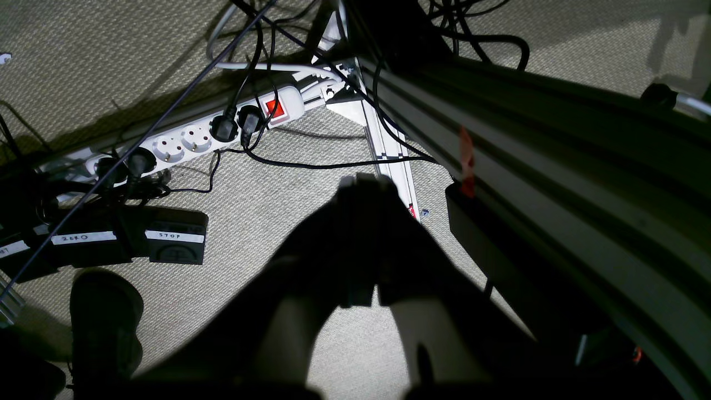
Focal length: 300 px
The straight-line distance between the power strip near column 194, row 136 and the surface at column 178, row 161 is 4.4 centimeters.
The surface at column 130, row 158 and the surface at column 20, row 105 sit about 16.9 centimeters from each other.
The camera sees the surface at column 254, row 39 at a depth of 37.8 centimeters.
